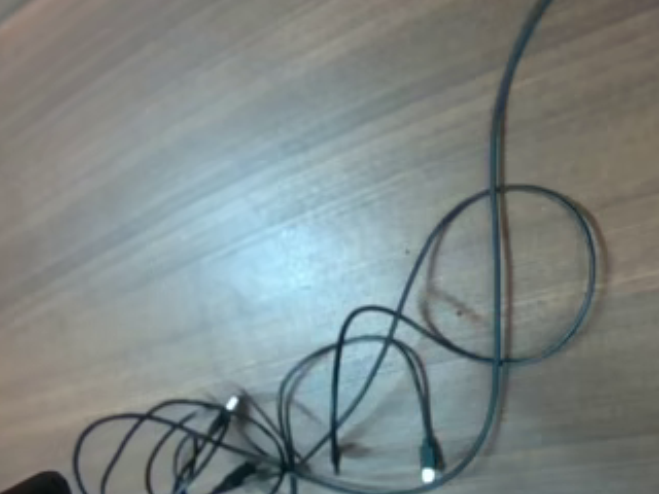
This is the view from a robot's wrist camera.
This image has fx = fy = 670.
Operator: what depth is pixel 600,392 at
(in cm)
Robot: Looks like 37.9 centimetres.
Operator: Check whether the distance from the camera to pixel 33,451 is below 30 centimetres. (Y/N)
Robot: N
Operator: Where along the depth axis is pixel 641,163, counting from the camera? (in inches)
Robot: Roughly 14.3 inches.
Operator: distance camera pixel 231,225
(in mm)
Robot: Maybe 522 millimetres.
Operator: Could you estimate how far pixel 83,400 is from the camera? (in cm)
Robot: Around 61.6 centimetres.
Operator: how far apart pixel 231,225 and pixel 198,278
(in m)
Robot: Somewhere around 0.054 metres.
